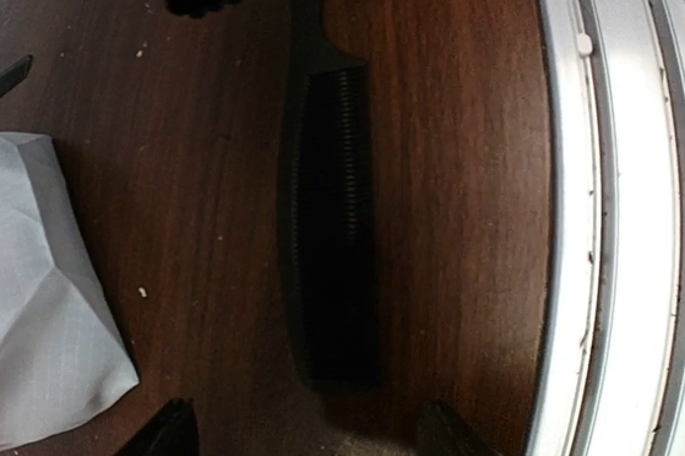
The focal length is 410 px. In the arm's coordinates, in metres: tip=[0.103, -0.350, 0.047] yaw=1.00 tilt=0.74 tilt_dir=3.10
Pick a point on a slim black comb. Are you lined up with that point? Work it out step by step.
Slim black comb: pixel (326, 209)
Spot straight below the gripper: (354, 392)
Error right in the image ~ -0.009 m
Error up in the image ~ 0.062 m
Image right, in the arm's axes = (cos(yaw), sin(yaw)) = (cos(1.00), sin(1.00)) = (0.540, 0.841)
Image up, in the arm's axes = (-sin(yaw), cos(yaw)) = (-0.841, 0.540)
Move = error right * image right + error up * image up = -0.009 * (0.540, 0.841) + 0.062 * (-0.841, 0.540) = (-0.057, 0.026) m
Target = tip + move = (0.103, -0.350) + (-0.057, 0.026) = (0.046, -0.324) m
Distance to move = sqrt((-0.057)**2 + 0.026**2) = 0.063 m
Lined up (within 0.02 m)? 0.063 >= 0.02, so no
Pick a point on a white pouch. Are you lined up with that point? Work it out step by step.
White pouch: pixel (25, 351)
Spot straight below the gripper: (354, 392)
Error right in the image ~ -0.106 m
Error up in the image ~ 0.007 m
Image right, in the arm's axes = (cos(yaw), sin(yaw)) = (cos(1.00), sin(1.00)) = (0.540, 0.841)
Image up, in the arm's axes = (-sin(yaw), cos(yaw)) = (-0.841, 0.540)
Move = error right * image right + error up * image up = -0.106 * (0.540, 0.841) + 0.007 * (-0.841, 0.540) = (-0.063, -0.085) m
Target = tip + move = (0.103, -0.350) + (-0.063, -0.085) = (0.040, -0.435) m
Distance to move = sqrt((-0.063)**2 + (-0.085)**2) = 0.106 m
Lined up (within 0.02 m)? 0.106 >= 0.02, so no
